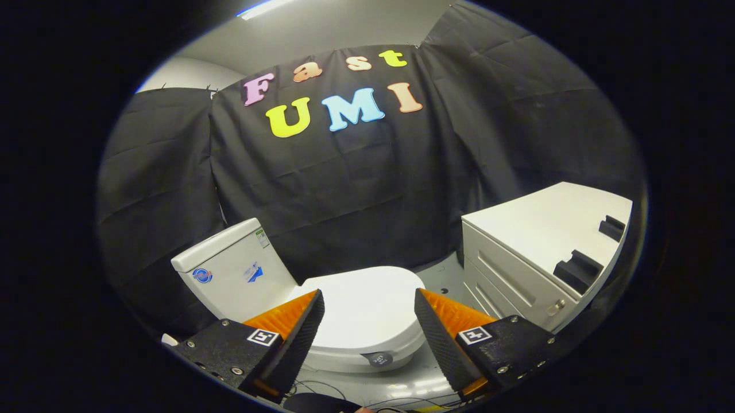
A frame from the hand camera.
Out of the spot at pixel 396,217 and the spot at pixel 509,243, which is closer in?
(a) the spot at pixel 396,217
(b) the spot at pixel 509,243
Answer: (b) the spot at pixel 509,243
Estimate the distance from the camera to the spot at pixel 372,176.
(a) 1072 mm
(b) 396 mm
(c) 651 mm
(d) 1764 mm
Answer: (a) 1072 mm
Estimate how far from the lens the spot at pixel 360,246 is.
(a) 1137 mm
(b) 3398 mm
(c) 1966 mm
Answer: (a) 1137 mm
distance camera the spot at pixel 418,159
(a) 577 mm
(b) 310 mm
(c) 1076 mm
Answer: (c) 1076 mm
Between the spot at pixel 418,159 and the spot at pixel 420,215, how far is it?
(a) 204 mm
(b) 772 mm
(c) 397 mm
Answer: (c) 397 mm
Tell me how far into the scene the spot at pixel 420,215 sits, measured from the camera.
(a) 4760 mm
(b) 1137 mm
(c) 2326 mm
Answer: (b) 1137 mm
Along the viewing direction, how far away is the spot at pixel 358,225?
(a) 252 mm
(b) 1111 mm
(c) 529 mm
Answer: (b) 1111 mm
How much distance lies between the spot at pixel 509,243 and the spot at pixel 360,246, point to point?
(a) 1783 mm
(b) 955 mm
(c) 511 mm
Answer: (b) 955 mm
